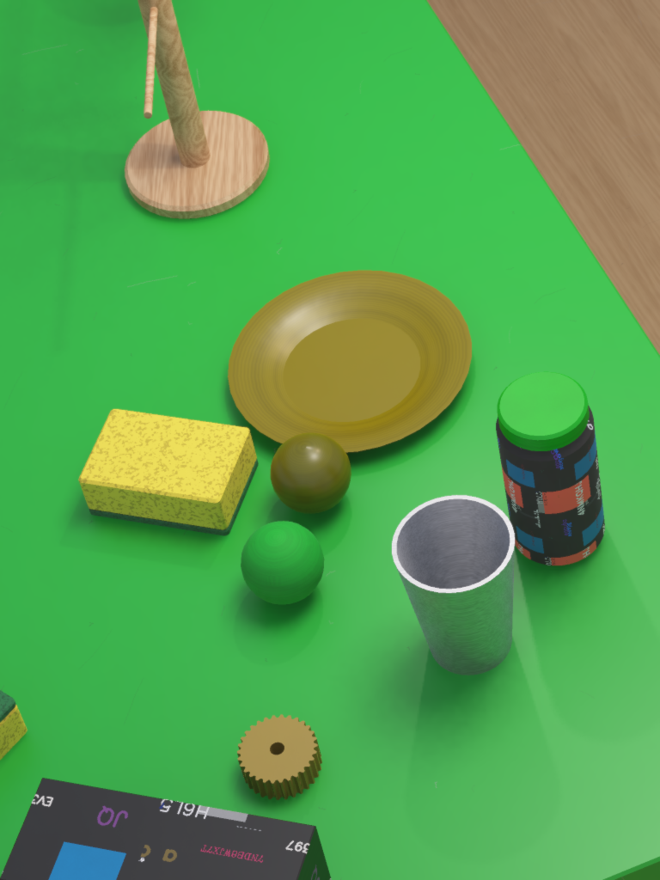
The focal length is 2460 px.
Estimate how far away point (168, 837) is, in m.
1.491
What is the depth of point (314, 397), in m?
1.796
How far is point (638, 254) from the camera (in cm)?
270.7
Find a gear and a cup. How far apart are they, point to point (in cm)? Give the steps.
Gear: pixel (279, 757), depth ≈ 157.6 cm
Cup: pixel (457, 559), depth ≈ 161.9 cm
Difference across the image ≈ 17.1 cm
Depth difference = 161.9 - 157.6 = 4.3 cm
Total distance = √(difference across the image² + depth difference²) = √(17.1² + 4.3²) = 17.6 cm
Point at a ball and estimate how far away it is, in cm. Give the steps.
Position in the image: (282, 562)
Edges: (282, 521), (282, 604)
Apparent span = 604 - 521 = 83 px
Actual span ≈ 5.6 cm
Depth = focal length · actual span / apparent span = 2460 · 5.6 / 83 = 166.0 cm
